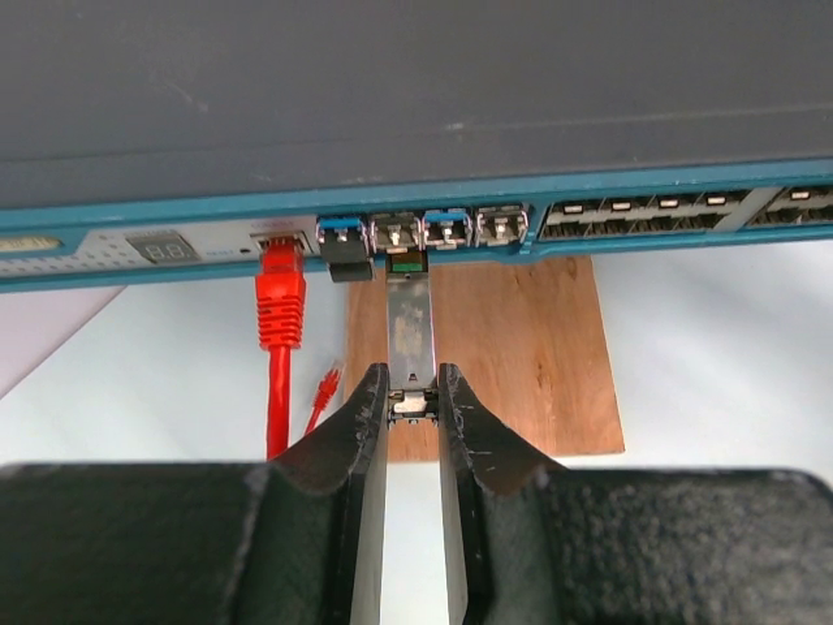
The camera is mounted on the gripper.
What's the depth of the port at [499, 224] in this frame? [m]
0.14 m
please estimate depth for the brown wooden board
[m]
0.43 m
